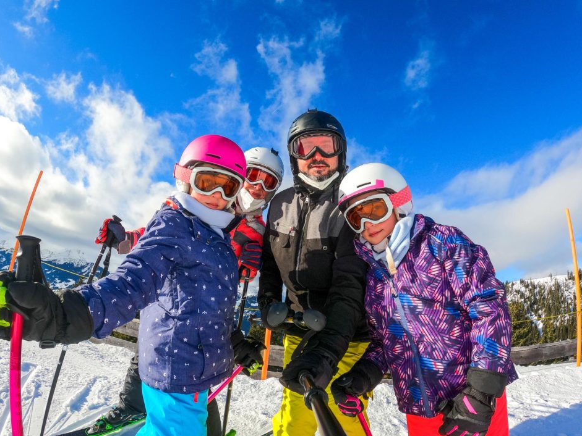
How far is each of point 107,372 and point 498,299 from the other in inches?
211

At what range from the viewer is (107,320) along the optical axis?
4.95 ft

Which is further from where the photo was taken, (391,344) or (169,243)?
(391,344)

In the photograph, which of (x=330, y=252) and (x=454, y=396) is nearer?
(x=454, y=396)

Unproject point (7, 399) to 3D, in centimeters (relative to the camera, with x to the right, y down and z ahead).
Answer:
(-318, 204, 379)

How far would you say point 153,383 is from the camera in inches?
75.4

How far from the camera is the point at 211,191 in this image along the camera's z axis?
94.5 inches

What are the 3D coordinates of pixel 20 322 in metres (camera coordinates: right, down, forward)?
(-1.01, 0.39, 1.25)

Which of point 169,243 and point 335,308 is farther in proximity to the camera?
point 335,308

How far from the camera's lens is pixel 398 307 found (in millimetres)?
2273

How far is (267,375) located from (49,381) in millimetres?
3367

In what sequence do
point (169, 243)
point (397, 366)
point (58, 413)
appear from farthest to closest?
point (58, 413) > point (397, 366) > point (169, 243)

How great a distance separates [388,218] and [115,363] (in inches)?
214

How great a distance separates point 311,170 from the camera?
3.33m

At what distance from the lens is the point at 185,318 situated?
1959 millimetres

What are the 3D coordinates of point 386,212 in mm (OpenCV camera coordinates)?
(726, -45, 2527)

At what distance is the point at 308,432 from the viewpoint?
9.21 feet

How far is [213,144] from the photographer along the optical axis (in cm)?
252

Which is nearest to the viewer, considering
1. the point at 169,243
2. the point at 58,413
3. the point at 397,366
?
the point at 169,243

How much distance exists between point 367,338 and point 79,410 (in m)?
3.48

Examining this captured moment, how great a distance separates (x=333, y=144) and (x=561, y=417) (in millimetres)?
4325

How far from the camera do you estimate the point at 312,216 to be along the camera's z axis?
3.14m

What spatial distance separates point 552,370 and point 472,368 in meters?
5.69
